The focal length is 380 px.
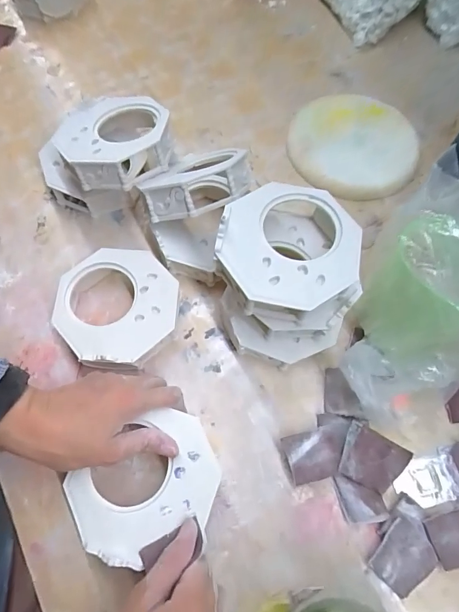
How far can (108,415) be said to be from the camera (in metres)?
0.292

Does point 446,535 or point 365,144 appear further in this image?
point 365,144

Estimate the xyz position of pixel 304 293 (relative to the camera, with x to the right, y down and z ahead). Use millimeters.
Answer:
(59, -10, 298)

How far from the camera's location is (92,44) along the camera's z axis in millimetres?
567

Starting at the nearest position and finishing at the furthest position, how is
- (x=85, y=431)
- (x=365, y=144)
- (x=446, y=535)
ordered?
(x=85, y=431), (x=446, y=535), (x=365, y=144)

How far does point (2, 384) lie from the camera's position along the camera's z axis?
26.7 cm

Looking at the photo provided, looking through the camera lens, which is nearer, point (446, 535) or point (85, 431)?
point (85, 431)

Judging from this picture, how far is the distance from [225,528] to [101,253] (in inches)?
11.11

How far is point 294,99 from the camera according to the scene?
516 millimetres

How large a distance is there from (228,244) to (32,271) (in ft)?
0.800

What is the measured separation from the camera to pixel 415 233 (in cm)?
30.7

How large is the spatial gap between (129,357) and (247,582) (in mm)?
213

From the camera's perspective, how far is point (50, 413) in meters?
0.286

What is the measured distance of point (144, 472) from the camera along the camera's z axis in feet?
1.120

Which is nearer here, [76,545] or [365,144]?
[76,545]

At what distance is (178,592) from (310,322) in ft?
0.720

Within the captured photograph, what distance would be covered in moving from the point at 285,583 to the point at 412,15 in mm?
767

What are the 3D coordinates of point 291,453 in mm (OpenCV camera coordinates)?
(55, 130, 332)

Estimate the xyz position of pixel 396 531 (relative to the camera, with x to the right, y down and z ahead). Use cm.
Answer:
(14.1, 19.1, 32.0)

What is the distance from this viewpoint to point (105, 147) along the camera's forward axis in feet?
1.230

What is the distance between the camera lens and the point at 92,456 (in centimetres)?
28.4

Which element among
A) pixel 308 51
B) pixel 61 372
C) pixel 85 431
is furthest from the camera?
pixel 308 51

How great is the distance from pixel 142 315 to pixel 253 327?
0.107 metres
